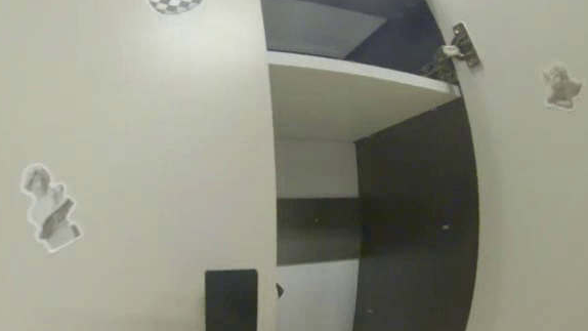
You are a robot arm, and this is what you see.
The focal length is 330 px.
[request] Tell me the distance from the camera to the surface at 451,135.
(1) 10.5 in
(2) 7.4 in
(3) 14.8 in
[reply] (3) 14.8 in
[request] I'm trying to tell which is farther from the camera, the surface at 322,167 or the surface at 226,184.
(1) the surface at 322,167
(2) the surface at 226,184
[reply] (1) the surface at 322,167
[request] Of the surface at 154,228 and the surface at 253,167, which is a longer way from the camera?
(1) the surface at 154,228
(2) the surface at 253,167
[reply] (2) the surface at 253,167
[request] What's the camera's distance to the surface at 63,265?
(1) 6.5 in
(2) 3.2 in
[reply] (1) 6.5 in
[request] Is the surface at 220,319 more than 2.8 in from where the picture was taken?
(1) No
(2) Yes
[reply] (2) Yes
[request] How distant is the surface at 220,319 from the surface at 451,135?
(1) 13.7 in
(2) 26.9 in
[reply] (1) 13.7 in
